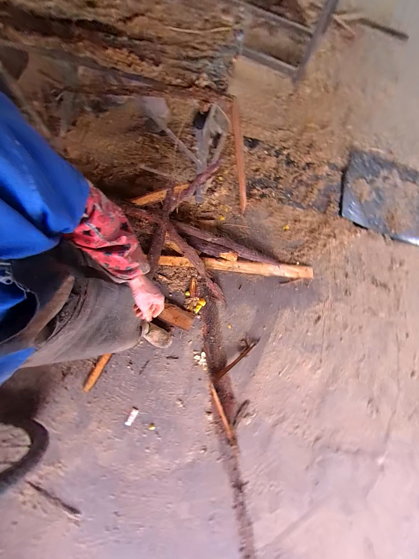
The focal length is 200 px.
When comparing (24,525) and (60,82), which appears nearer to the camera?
(24,525)

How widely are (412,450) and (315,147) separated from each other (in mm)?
2120

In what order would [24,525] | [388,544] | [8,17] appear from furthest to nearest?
1. [388,544]
2. [24,525]
3. [8,17]

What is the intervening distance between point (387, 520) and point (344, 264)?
1431mm

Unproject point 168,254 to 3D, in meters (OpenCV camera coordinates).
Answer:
(-0.274, -0.167, 1.365)

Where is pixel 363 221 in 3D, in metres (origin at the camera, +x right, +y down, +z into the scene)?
(1.154, -0.437, 1.525)

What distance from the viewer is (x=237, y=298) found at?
4.367ft

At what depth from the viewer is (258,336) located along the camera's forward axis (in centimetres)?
129.8

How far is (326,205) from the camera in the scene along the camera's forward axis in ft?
5.230

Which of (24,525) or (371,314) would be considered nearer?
(24,525)

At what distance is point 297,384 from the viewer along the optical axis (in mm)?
1243

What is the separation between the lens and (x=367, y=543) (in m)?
1.044

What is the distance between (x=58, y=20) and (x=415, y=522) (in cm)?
285.1

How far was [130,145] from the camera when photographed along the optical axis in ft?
5.158

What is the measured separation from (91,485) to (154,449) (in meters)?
0.312

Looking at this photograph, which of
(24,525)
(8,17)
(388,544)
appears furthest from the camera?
(388,544)

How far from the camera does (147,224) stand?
1.329 m

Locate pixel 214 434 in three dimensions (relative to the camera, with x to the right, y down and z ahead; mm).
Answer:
(28, 869, 1143)

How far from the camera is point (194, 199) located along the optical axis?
1442mm

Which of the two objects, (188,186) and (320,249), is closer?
(188,186)

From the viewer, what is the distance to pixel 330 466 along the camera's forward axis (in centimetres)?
113.5

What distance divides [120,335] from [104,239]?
489 mm

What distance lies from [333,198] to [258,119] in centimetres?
94.9
